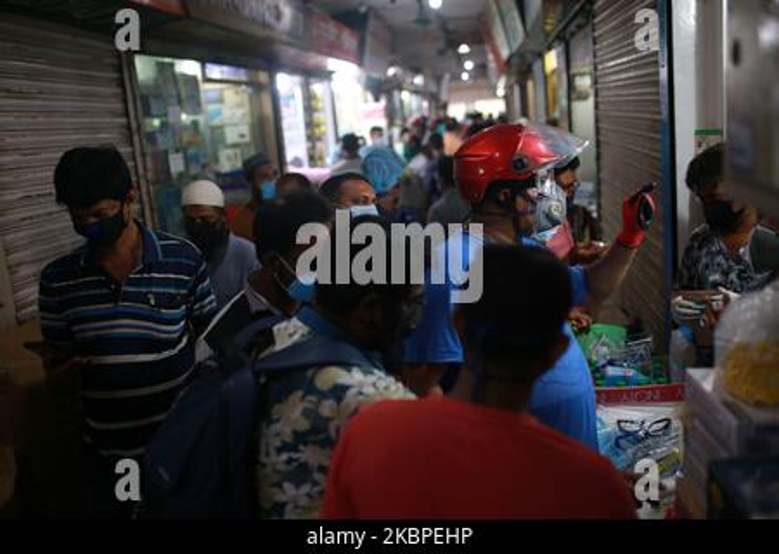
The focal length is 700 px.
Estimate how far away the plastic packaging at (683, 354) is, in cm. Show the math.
Opposite edges: (682, 325), (680, 382)
Actual size ≈ 25.5 cm
Size in pixels = √((682 − 680)² + (382 − 325)²) = 57 px
Depth = focal length × actual size ÷ size in pixels = 700 × 25.5 ÷ 57 = 313.2 cm
